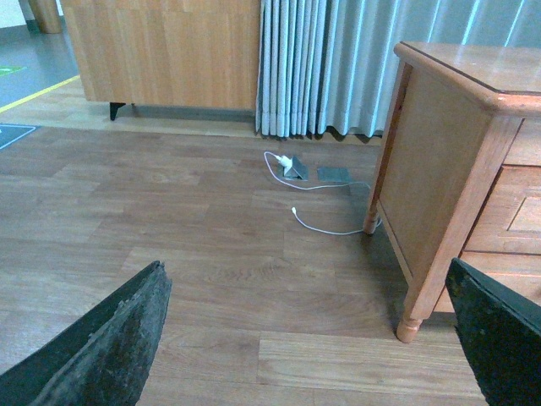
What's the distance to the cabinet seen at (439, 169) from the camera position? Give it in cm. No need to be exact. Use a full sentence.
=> The depth of the cabinet seen at (439, 169) is 55 cm.
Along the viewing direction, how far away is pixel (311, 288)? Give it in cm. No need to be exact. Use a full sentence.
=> Pixel (311, 288) has a depth from the camera of 83 cm.
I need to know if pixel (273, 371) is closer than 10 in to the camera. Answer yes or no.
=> no
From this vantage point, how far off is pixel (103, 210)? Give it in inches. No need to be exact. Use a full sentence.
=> The camera sees pixel (103, 210) at a depth of 42 in.
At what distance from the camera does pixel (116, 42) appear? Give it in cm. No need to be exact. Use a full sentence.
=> The camera is separated from pixel (116, 42) by 149 cm.
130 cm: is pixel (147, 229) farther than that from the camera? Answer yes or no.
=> no
